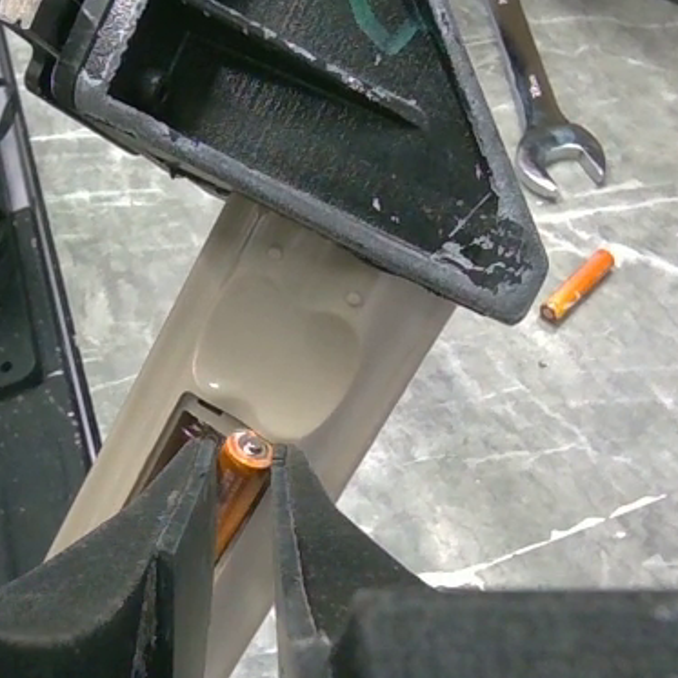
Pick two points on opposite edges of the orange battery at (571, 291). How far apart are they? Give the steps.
True size: about 4.6 cm
Edges: (544, 319), (610, 253)
Size in pixels = sqrt((610 - 544)^2 + (319 - 253)^2) = 93 px
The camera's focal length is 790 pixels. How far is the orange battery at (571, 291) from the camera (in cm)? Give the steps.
Distance from the camera = focal length * true size / size in pixels = 790 * 4.6 / 93 = 39.1 cm
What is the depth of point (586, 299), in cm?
36.8
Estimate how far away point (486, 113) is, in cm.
13.1
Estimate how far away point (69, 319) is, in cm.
40.9
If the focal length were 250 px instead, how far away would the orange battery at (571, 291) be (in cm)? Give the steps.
Distance from the camera = focal length * true size / size in pixels = 250 * 4.6 / 93 = 12.4 cm
